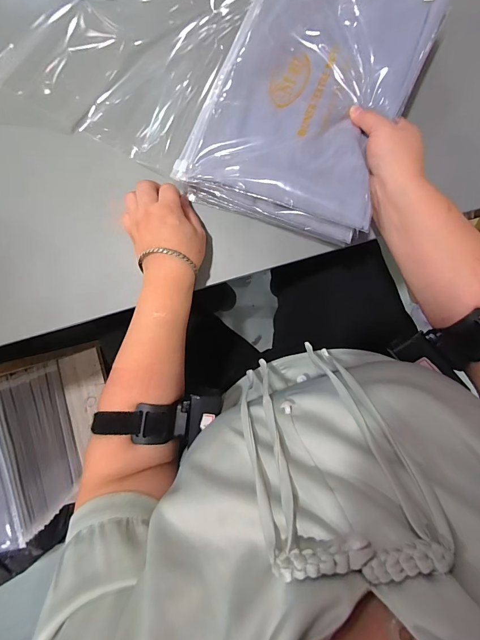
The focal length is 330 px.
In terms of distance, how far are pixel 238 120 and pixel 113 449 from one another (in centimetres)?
35.0

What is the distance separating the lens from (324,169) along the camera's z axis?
30.4cm

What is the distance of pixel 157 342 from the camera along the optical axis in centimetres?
33.2

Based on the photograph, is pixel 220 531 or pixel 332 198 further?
pixel 332 198

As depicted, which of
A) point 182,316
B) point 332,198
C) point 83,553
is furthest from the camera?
point 182,316

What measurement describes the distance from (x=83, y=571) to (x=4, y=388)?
1.781 feet

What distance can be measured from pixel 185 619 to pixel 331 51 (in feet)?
1.570

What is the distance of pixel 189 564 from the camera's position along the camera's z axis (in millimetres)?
215

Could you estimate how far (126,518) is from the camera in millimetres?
271

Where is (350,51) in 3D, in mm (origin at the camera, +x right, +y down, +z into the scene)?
(118, -290, 313)

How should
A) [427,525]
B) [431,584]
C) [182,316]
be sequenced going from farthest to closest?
[182,316]
[427,525]
[431,584]

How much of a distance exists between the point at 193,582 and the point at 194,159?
1.133 feet

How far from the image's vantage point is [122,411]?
1.054 ft

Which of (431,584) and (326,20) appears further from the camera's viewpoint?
(326,20)

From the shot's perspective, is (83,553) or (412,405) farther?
(83,553)

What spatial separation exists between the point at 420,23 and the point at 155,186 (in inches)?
12.55

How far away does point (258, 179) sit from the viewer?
1.055ft

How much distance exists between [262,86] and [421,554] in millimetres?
394

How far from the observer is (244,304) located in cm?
108.0

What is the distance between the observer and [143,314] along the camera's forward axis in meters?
0.337

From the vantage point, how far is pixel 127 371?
328 millimetres

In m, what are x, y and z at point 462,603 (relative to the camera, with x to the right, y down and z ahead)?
(0.092, 0.114, 0.153)

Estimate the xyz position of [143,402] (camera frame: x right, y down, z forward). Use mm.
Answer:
(-92, 74, 324)
